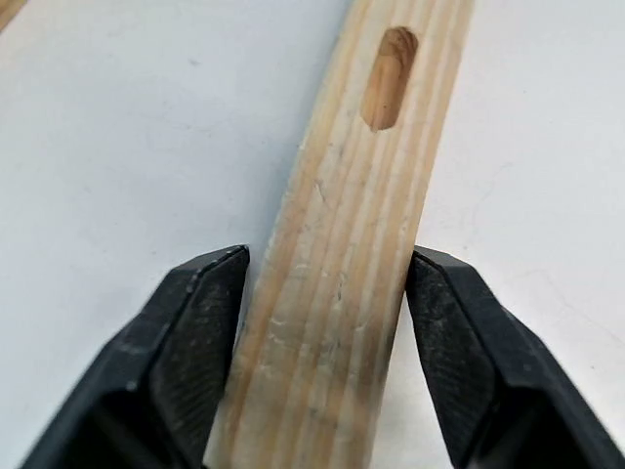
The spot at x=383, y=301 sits 8.1 cm from the camera.
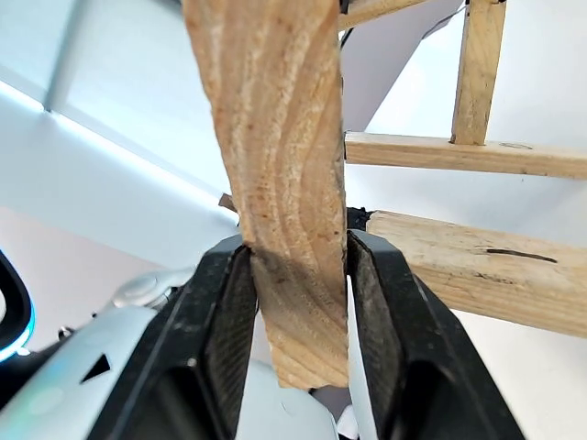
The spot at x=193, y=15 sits 6.3 cm from the camera.
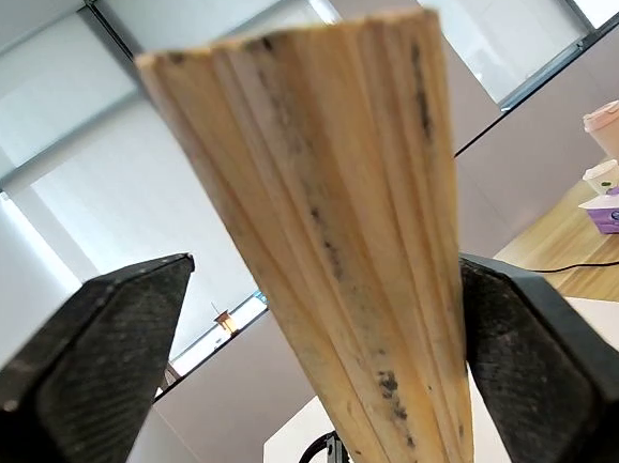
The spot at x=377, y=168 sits 6.0 cm from the camera.
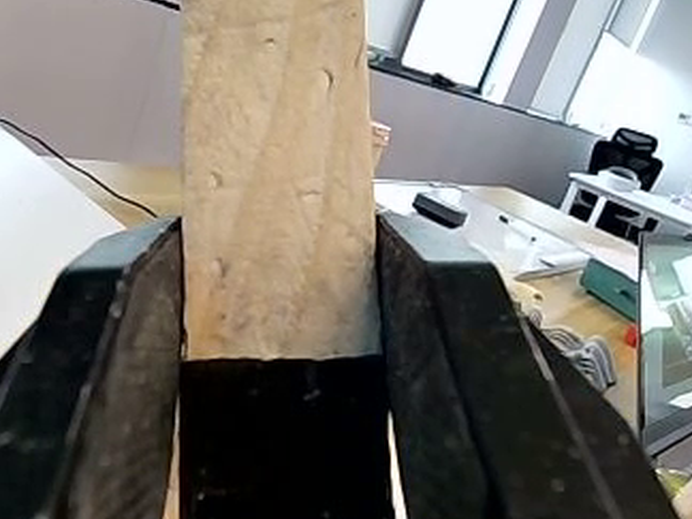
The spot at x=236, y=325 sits 9.0 cm from the camera.
